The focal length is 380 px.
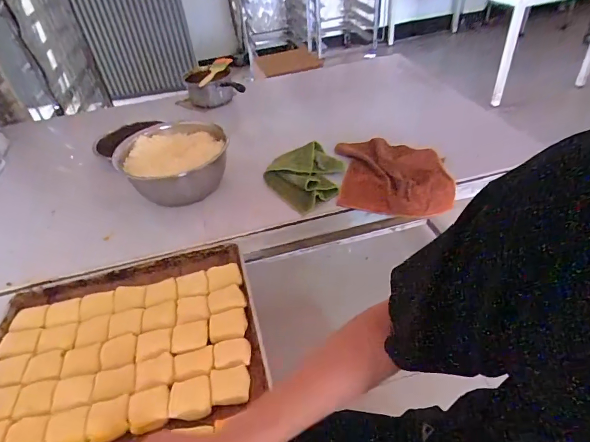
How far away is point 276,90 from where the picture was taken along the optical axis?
140.9 cm

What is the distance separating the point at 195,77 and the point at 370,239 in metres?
0.828

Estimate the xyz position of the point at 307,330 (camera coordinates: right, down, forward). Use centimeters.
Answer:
(4.6, 41.2, 144.3)

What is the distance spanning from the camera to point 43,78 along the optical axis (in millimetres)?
1237

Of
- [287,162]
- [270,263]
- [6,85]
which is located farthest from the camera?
[6,85]

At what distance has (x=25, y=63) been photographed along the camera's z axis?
3.918ft

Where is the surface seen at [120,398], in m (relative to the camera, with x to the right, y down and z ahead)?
(-0.232, 0.236, 0.511)

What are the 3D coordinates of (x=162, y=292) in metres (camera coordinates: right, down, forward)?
(-0.221, 0.119, 0.640)

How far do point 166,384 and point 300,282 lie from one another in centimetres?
95.4

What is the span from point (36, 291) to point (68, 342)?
0.154 m

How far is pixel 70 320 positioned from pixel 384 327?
500mm

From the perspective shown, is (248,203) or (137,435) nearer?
(137,435)

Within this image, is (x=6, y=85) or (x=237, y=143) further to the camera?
(x=6, y=85)

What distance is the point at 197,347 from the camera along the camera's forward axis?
1.828 feet

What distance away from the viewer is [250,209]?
0.932 metres

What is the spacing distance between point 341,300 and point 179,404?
103.7 centimetres

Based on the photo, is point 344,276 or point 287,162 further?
point 344,276

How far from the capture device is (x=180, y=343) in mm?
565

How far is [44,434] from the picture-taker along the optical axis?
0.490 m

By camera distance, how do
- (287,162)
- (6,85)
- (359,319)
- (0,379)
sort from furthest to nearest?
(6,85) → (287,162) → (0,379) → (359,319)

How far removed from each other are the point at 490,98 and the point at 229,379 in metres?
2.536

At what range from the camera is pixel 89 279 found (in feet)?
2.227

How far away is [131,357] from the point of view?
55.5 centimetres
